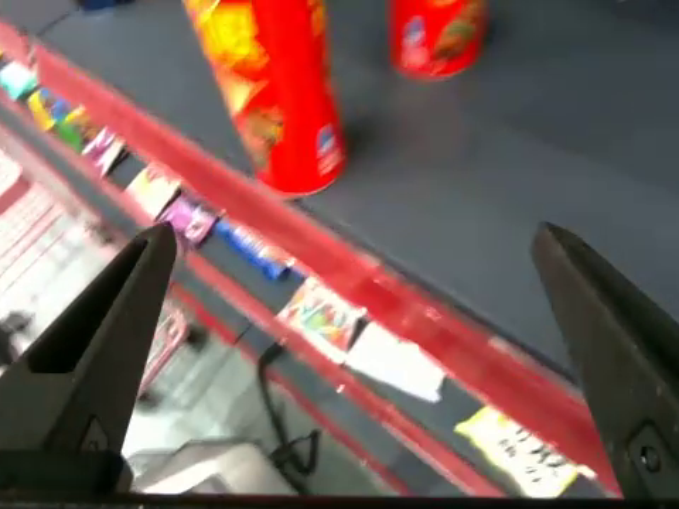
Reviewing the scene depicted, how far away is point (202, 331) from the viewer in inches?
50.54

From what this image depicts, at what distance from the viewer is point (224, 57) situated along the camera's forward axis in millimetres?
208

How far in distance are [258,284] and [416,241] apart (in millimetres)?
504

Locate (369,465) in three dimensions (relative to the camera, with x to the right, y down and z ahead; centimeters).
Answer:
(6.5, 45.4, 99.6)

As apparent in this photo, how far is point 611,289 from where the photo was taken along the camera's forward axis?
0.10 metres

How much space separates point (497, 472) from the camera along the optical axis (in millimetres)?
578

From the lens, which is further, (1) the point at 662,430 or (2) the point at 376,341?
(2) the point at 376,341

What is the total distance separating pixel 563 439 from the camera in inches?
9.23

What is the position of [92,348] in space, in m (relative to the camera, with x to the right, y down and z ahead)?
(-0.043, 0.017, 0.079)

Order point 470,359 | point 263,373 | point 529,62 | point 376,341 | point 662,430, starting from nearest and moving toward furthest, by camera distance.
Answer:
point 662,430, point 470,359, point 529,62, point 376,341, point 263,373

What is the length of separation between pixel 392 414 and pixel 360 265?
422 mm

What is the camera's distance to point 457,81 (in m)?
0.35

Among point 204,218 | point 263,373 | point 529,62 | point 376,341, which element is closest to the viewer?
point 529,62

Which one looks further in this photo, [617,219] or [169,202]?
[169,202]

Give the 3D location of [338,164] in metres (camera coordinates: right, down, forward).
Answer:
(0.000, -0.059, 0.307)

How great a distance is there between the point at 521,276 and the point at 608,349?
0.18 m

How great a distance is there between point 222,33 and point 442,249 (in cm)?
16.6

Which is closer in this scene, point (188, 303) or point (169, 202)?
point (169, 202)

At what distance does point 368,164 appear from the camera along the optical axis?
31.8cm

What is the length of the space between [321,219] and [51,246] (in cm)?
152.1

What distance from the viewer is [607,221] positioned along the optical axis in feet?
0.92

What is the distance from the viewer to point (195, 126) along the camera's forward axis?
14.14 inches

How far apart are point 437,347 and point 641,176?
0.17 metres
